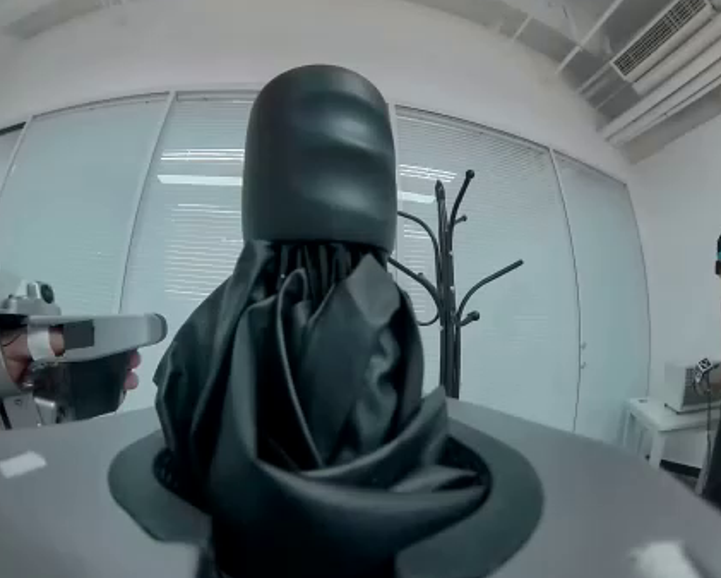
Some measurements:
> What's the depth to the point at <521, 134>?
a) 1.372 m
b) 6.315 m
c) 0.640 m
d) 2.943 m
a
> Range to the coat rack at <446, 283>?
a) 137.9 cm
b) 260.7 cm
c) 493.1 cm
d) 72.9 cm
d
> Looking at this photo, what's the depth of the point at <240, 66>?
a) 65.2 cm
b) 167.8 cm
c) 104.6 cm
c
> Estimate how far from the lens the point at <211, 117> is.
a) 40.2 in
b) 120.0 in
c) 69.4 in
a
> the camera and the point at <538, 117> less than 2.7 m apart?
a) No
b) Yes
b
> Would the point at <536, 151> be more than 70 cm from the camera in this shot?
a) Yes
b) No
a
